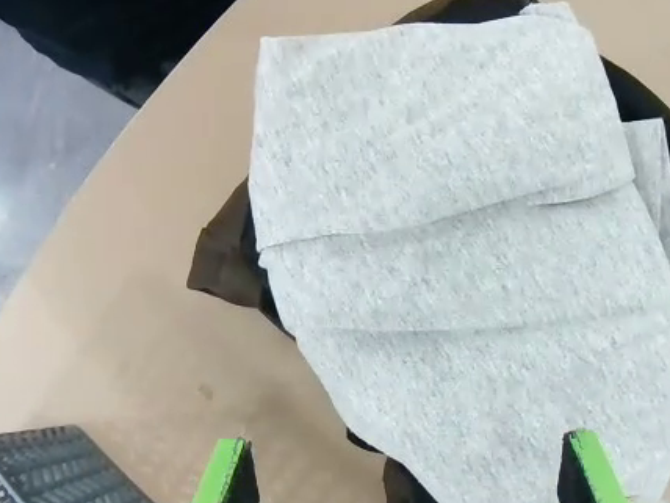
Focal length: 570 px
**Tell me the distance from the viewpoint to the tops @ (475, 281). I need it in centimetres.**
21.4

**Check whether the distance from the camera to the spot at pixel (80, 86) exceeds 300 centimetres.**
No

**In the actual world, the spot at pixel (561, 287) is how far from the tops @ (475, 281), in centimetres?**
3.5

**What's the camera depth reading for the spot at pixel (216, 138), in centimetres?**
41.6

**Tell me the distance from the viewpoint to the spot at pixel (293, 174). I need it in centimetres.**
22.4

